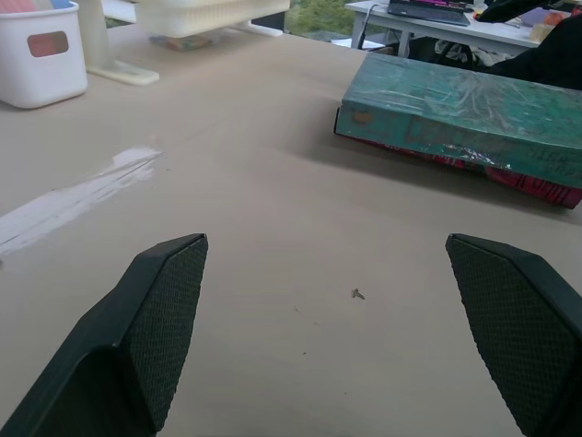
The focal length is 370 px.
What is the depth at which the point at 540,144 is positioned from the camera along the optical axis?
0.263 meters

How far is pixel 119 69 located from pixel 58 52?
82mm

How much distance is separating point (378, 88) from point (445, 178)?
100 mm

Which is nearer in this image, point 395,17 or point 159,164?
point 159,164

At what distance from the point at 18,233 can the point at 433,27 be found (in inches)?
43.80

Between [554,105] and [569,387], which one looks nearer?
[569,387]

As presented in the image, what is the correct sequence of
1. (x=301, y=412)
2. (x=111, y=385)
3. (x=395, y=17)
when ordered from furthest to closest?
(x=395, y=17), (x=301, y=412), (x=111, y=385)

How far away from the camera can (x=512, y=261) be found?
7.5 cm

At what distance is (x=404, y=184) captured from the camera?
10.67 inches

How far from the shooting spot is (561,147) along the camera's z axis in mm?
260

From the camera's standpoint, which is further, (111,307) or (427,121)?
(427,121)

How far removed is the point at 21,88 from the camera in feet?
1.085

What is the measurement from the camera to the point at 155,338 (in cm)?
6.7

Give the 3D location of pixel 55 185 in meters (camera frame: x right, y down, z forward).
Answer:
(-0.154, -0.022, 0.236)

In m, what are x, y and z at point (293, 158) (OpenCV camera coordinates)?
(0.002, -0.048, 0.286)

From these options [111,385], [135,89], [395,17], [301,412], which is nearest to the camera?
[111,385]

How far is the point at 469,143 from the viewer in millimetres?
278

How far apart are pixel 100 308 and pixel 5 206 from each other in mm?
209

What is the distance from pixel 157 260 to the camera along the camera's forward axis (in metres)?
0.075

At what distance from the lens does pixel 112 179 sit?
9.70 inches

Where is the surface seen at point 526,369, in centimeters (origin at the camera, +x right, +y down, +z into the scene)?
(4.5, 2.9, 6.8)

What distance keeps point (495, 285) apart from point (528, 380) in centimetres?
2.0
